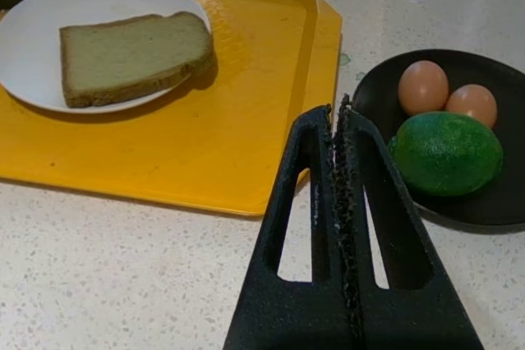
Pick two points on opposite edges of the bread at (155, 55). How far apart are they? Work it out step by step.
Physical size ≈ 13.2 cm
Edge pixels: (61, 69), (212, 47)
Size in pixels = √((212 - 61)² + (69 - 47)²) = 153 px
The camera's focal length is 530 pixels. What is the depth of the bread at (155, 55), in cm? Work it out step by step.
Distance = focal length × physical size / size in pixels = 530 × 13.2 / 153 = 45.7 cm
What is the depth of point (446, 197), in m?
0.43
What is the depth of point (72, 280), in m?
0.38
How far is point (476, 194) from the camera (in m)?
0.43
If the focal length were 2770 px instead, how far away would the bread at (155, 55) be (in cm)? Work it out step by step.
Distance = focal length × physical size / size in pixels = 2770 × 13.2 / 153 = 239.0 cm
